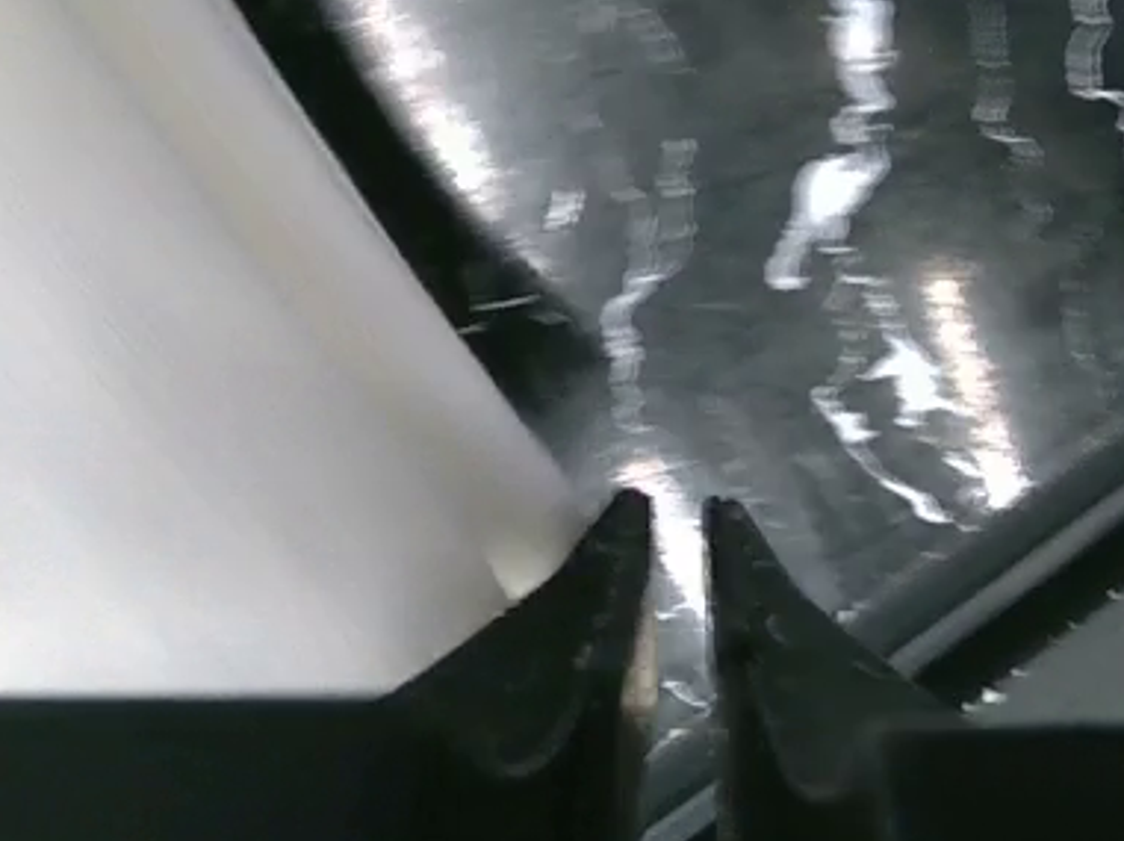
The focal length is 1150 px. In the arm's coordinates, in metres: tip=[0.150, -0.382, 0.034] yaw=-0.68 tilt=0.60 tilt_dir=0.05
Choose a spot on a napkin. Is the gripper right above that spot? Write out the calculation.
Napkin: at (75, 334)
Where the gripper would land: (615, 444)
Offset right in the image ≈ -0.065 m
Offset up in the image ≈ 0.031 m
Image right, in the arm's axes = (cos(yaw), sin(yaw)) = (cos(-0.68), sin(-0.68)) = (0.778, -0.629)
Image up, in the arm's axes = (-sin(yaw), cos(yaw)) = (0.629, 0.778)
Move = offset right × image right + offset up × image up = -0.065 × (0.778, -0.629) + 0.031 × (0.629, 0.778) = (-0.031, 0.065) m
Target = tip + move = (0.150, -0.382) + (-0.031, 0.065) = (0.119, -0.317) m
Length of the move = √((-0.031)² + 0.065²) = 0.072 m
Lined up (within 0.02 m)? 0.072 ≥ 0.02, so no
